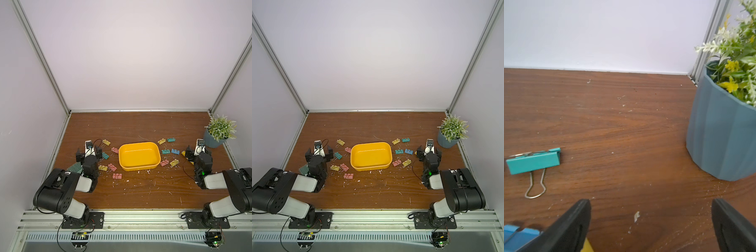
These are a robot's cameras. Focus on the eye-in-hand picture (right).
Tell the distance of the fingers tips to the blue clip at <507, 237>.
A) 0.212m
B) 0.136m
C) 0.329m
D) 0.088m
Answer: B)
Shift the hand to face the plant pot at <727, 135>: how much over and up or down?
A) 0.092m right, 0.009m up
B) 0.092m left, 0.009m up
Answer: A)
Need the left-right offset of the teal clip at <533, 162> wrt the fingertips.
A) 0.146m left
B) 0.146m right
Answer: A)
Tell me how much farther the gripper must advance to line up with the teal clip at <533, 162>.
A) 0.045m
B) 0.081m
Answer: B)
